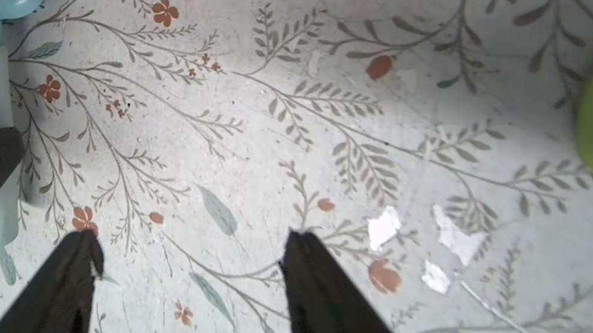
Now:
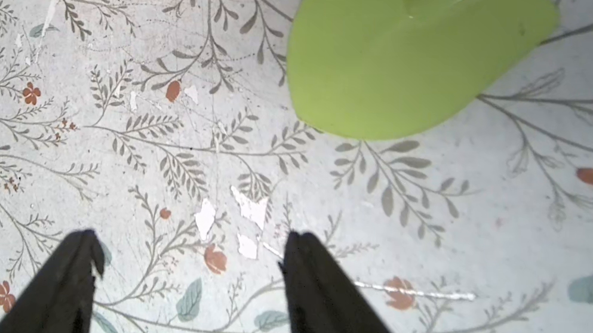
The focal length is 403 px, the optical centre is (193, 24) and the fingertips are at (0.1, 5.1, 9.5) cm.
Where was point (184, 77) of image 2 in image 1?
[401, 55]
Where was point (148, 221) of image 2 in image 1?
[299, 206]
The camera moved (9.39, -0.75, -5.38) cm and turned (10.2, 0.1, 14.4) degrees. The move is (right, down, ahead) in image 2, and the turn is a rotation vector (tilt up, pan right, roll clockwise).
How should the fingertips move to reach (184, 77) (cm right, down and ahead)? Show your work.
Match in image 1: (401, 55)
Lens distortion: small
With the camera's turn undone = (401, 55) rotated by (-10.2, -0.1, -14.4) degrees = (414, 74)
Disparity in x = 414 - 184 = 230 px
Pixels from centre = 414 - 193 = 221 px
Depth = (focal length * move right - pixels from centre * move ahead) / disparity = (403 * 9.39 - 221 * (-5.38)) / 230 = (3784.17 - (-1188.98)) / 230 = 4973.15 / 230 = 21.6 cm
Right of the camera = (x - centre x) * depth / focal length = (184 - 193) * 21.6 / 403 = -0.5 cm
Down from the camera = (y - centre y) * depth / focal length = (77 - 24) * 21.6 / 403 = 2.8 cm
Offset = (right, down, depth) - fingertips = (-0.5, 2.8, 21.6) - (0.1, 5.1, 9.5) = (-0.6, -2.3, 12.1) cm
Would the fingertips close on that exact spot? no
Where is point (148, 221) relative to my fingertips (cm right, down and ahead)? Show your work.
Match in image 1: (299, 206)
Lens distortion: small
With the camera's turn undone = (299, 206) rotated by (-10.2, -0.1, -14.4) degrees = (364, 263)
Disparity in x = 364 - 148 = 216 px
Pixels from centre = 364 - 193 = 171 px
Depth = (focal length * move right - pixels from centre * move ahead) / disparity = (403 * 9.39 - 171 * (-5.38)) / 216 = (3784.17 - (-919.98)) / 216 = 4704.15 / 216 = 21.8 cm
Right of the camera ~ -2.4 cm
Down from the camera ~ 10.0 cm
Offset = (right, down, depth) - fingertips = (-2.4, 10.0, 21.8) - (0.1, 5.1, 9.5) = (-2.5, 4.9, 12.3) cm
Would the fingertips close on that exact spot? no
